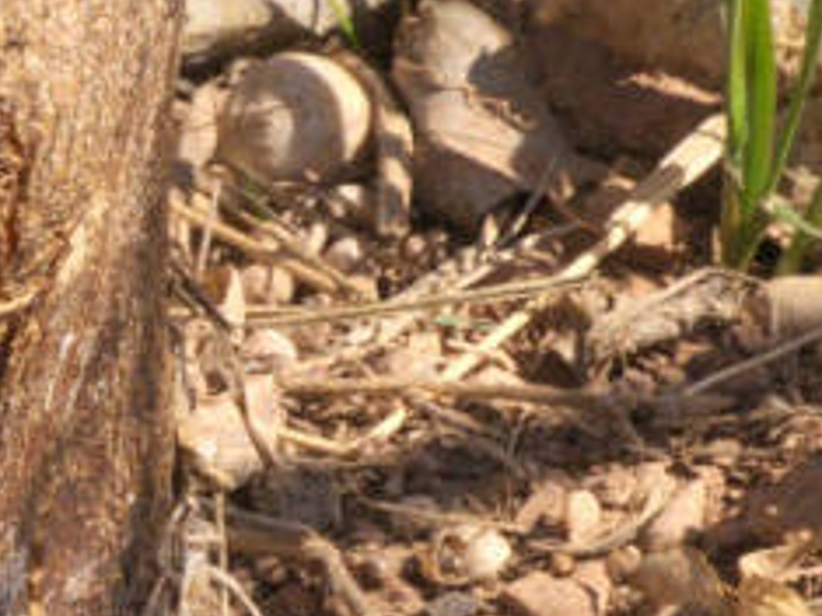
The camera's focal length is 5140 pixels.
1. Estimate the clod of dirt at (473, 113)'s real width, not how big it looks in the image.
Roughly 19 millimeters
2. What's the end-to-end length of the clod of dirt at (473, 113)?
Roughly 32 millimeters
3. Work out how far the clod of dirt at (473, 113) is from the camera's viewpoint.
Roughly 773 millimeters
